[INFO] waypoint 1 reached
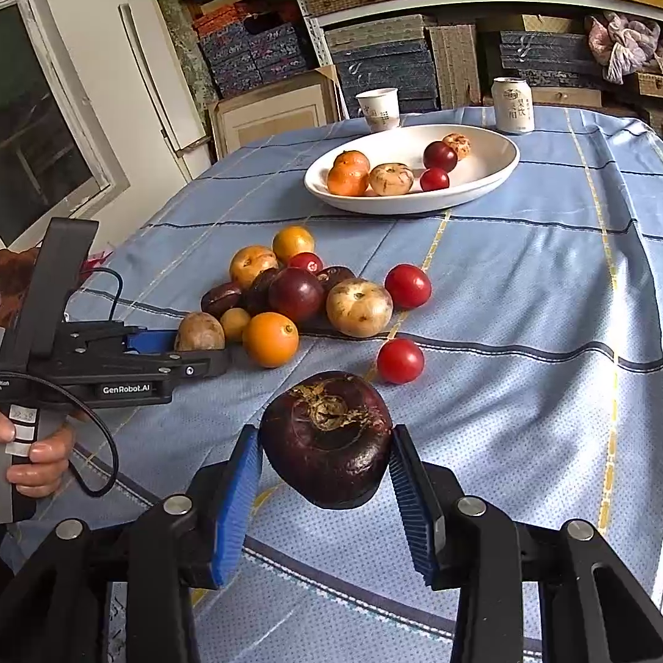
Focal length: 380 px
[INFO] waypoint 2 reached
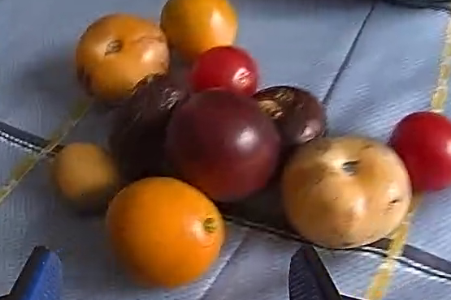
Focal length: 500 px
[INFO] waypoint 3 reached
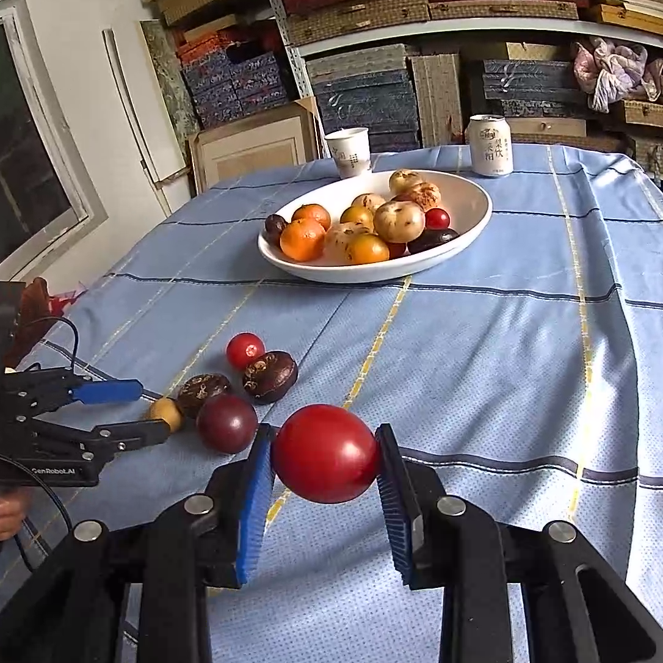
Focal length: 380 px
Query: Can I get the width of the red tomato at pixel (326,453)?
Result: Best guess: 3.3cm.
